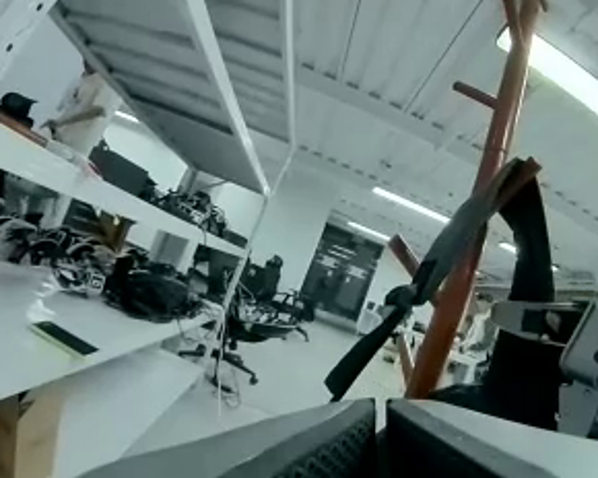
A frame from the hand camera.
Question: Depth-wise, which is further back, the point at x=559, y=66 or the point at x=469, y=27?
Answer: The point at x=469, y=27

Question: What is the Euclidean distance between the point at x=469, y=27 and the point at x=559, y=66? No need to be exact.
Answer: 0.7 m

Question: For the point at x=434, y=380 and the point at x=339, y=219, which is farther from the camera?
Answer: The point at x=339, y=219

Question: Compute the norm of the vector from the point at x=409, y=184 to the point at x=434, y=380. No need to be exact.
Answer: 4.4 m

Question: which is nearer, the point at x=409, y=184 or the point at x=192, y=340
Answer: The point at x=192, y=340

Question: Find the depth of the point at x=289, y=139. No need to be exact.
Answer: 2.1 m

